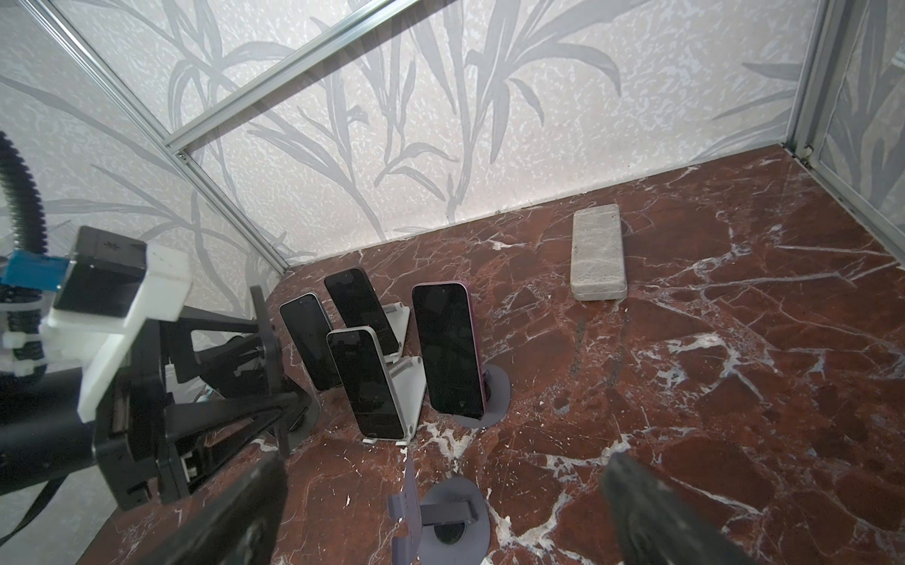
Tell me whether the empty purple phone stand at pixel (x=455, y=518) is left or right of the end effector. Right.
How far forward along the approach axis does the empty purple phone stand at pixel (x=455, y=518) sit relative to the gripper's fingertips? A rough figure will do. 12 centimeters.
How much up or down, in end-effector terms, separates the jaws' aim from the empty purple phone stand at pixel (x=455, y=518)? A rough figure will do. 24 centimeters down.
